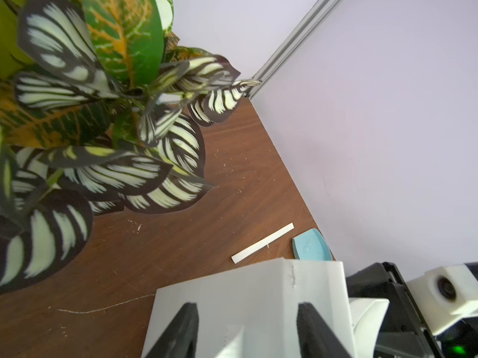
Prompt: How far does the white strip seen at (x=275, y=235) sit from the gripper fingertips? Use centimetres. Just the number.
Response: 42.1

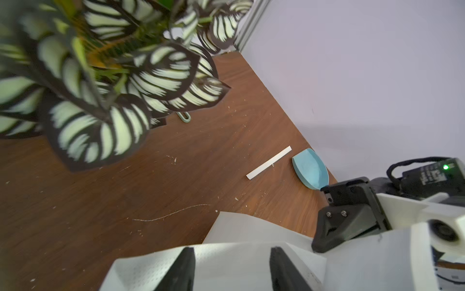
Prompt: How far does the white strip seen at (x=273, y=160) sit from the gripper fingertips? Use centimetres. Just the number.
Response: 41.7

